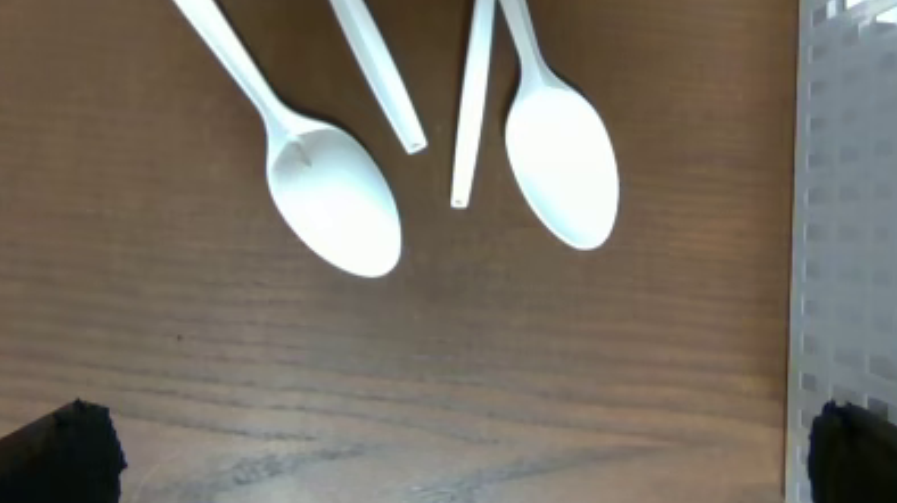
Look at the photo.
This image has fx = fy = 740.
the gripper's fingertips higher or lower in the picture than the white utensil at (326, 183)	lower
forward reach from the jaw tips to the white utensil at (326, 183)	159 millimetres
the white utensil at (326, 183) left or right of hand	left
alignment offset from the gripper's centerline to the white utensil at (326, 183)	44 millimetres left, then 40 millimetres down
